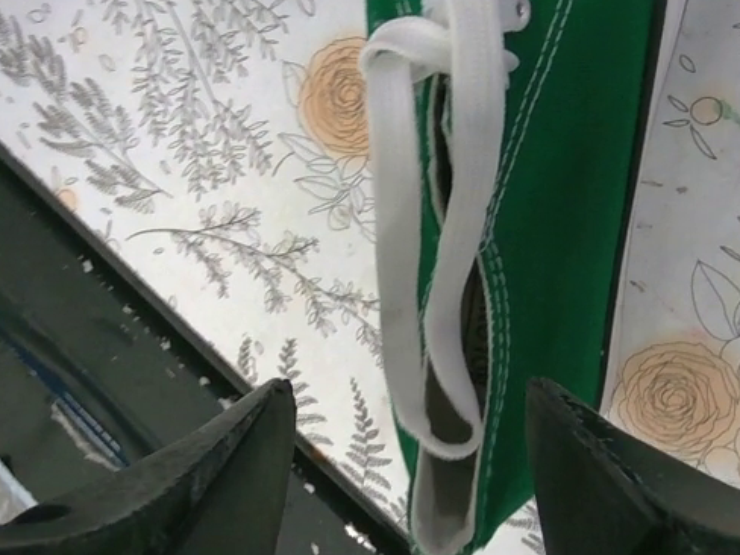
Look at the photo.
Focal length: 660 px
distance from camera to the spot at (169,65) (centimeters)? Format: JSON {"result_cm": 25.7}
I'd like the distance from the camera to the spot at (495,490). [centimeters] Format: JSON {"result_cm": 16.1}
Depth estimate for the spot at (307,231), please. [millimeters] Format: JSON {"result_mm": 244}
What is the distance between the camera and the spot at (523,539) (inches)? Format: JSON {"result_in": 9.0}
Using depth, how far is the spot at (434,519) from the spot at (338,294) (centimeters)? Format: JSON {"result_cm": 10.5}
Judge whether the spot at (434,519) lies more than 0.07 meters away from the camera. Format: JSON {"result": true}
